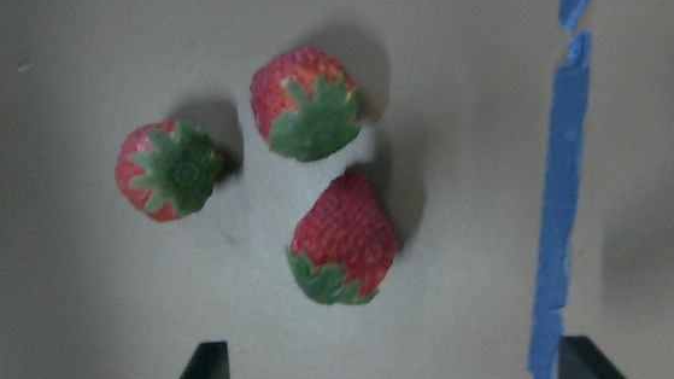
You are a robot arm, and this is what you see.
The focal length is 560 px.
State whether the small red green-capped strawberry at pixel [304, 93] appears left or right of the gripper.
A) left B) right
A
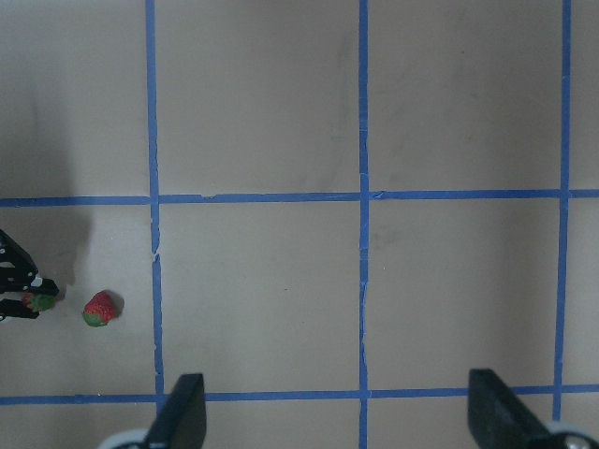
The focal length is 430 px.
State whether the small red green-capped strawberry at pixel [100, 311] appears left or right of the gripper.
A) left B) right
A
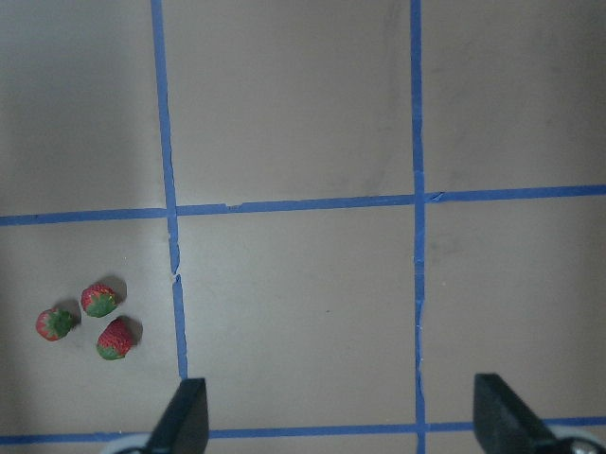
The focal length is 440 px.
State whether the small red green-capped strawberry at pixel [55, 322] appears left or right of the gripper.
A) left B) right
A
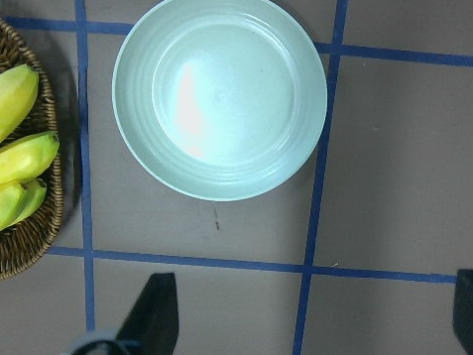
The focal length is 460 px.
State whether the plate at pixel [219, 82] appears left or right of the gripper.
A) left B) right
A
